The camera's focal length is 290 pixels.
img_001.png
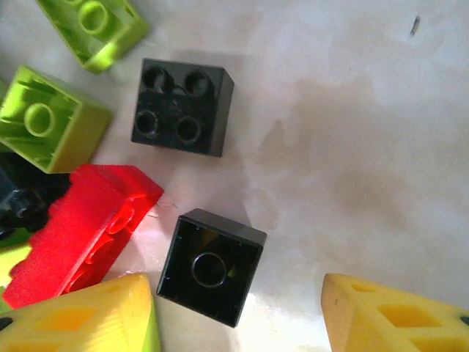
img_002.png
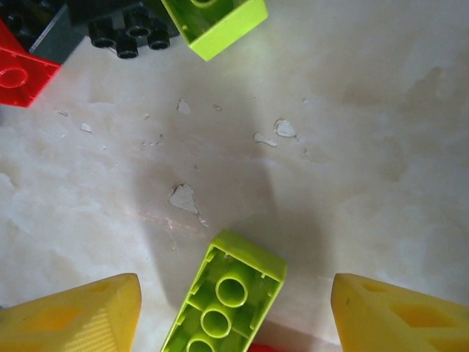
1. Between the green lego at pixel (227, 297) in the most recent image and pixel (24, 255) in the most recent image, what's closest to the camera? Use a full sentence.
Depth-wise, of the green lego at pixel (227, 297) in the most recent image and pixel (24, 255) in the most recent image, the nearer is the green lego at pixel (227, 297) in the most recent image.
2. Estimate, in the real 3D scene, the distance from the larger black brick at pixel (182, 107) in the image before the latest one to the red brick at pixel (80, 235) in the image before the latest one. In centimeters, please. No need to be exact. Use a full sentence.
From the larger black brick at pixel (182, 107) in the image before the latest one to the red brick at pixel (80, 235) in the image before the latest one it is 6 centimeters.
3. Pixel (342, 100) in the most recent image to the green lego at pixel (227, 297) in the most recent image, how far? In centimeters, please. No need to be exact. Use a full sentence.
Taking depth into account, pixel (342, 100) in the most recent image and the green lego at pixel (227, 297) in the most recent image are 9 centimeters apart.
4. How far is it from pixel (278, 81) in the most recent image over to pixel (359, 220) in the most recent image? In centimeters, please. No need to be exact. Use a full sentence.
Measured in 3D, the distance from pixel (278, 81) in the most recent image to pixel (359, 220) in the most recent image is 7 centimeters.
